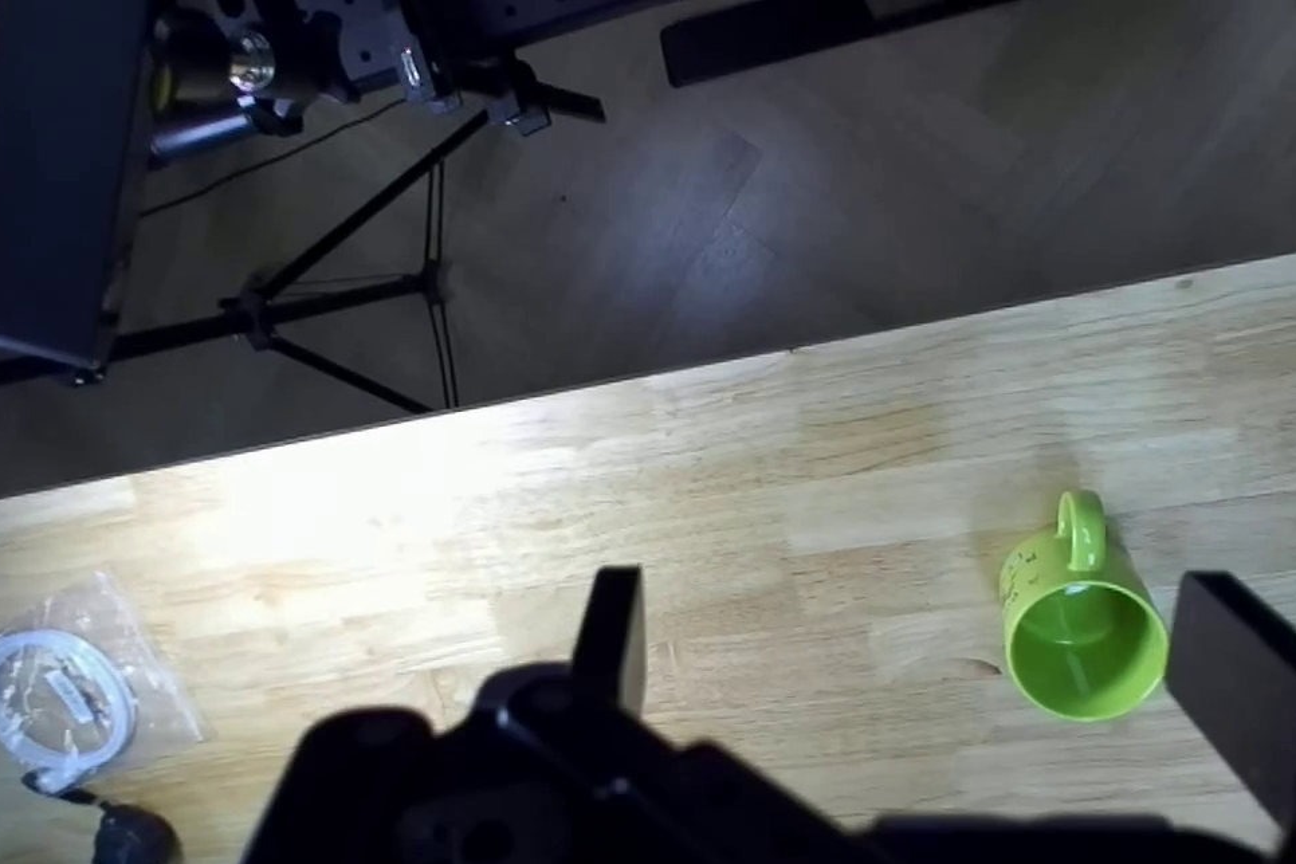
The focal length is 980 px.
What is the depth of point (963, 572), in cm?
64.4
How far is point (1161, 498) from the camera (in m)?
0.60
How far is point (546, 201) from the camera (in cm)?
137.9
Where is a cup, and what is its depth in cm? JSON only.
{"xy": [1079, 650], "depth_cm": 62.1}
